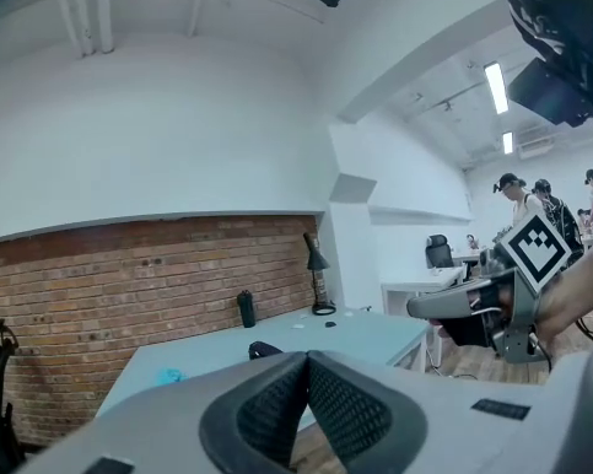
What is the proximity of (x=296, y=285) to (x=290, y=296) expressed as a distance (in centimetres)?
8.9

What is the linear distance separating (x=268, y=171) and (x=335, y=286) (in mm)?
904

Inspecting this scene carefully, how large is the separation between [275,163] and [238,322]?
1.027m

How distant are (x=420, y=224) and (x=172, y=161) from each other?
289.4 centimetres

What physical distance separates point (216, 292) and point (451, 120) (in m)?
4.339

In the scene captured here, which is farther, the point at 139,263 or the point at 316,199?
the point at 316,199

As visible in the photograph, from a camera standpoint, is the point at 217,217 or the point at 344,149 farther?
the point at 344,149

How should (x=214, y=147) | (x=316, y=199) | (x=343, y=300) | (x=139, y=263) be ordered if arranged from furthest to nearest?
(x=316, y=199) → (x=343, y=300) → (x=214, y=147) → (x=139, y=263)

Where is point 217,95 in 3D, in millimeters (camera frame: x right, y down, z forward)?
(-537, -976, 1070)

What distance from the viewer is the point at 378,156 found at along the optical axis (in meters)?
1.885

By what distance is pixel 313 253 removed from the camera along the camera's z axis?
1.149 m

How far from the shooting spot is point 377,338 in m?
0.618

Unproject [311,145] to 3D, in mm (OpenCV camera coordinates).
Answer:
(108, -709, 1368)

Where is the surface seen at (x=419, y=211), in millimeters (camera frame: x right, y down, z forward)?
(1612, -362, 2168)

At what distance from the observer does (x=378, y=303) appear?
4.359 feet

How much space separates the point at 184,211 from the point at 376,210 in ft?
5.378

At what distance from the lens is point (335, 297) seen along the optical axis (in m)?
1.262

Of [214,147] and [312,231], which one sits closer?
[214,147]

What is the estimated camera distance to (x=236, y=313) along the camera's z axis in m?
1.023

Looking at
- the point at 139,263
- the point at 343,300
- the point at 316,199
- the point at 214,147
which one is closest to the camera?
the point at 139,263

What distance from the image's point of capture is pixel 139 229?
85.8cm

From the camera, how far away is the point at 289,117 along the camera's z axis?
132.1 cm

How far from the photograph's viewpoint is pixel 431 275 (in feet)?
4.952
